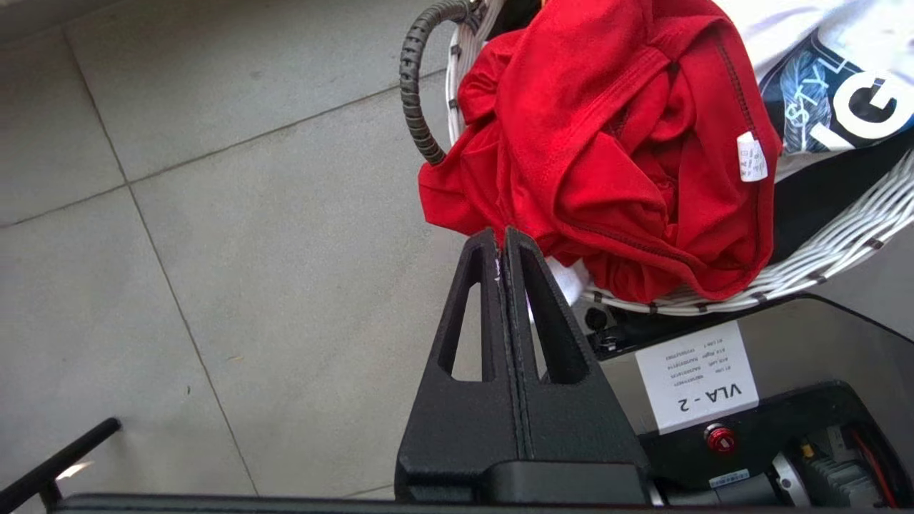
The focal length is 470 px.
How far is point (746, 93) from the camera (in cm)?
26.4
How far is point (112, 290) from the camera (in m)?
0.717
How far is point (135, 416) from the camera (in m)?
0.756
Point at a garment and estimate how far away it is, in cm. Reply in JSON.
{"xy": [606, 143], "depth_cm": 25.9}
